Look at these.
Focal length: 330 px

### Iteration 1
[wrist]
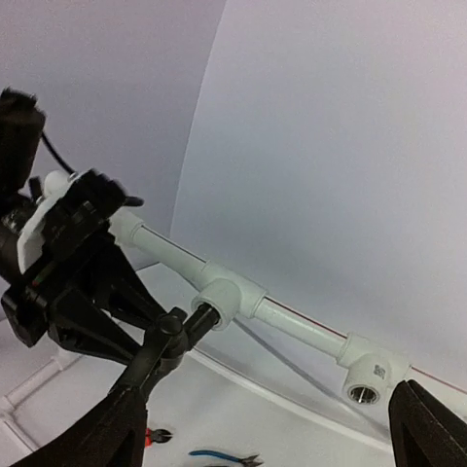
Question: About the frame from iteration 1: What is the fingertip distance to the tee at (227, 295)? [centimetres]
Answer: 19.0


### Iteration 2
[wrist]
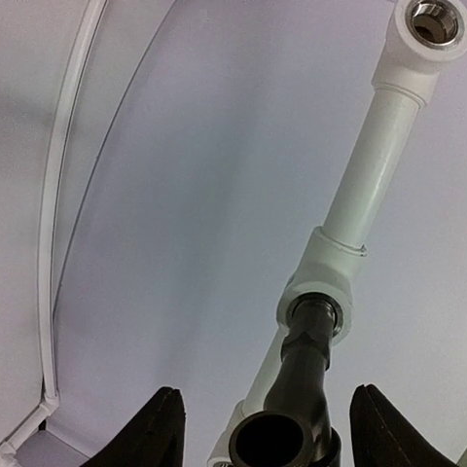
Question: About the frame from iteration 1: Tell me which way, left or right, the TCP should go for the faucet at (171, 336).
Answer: left

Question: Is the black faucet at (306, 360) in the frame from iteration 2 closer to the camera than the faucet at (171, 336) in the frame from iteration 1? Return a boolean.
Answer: true

